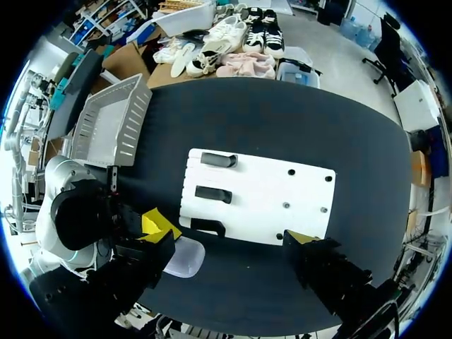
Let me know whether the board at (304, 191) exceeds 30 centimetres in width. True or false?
False
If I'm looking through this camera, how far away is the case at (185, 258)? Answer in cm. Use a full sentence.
Looking through the camera, the case at (185, 258) is about 10.5 centimetres away.
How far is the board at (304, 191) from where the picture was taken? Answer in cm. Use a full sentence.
The camera is separated from the board at (304, 191) by 25.2 centimetres.
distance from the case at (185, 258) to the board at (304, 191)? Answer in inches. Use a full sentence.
The board at (304, 191) lies at a distance from the case at (185, 258) of about 9.1 inches.
